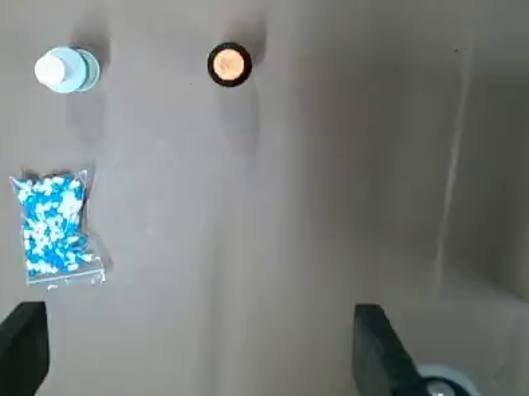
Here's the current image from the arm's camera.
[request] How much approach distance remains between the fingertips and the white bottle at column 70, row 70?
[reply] 36.6 cm
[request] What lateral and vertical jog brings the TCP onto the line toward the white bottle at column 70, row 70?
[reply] 15.7 cm to the left / 7.7 cm up
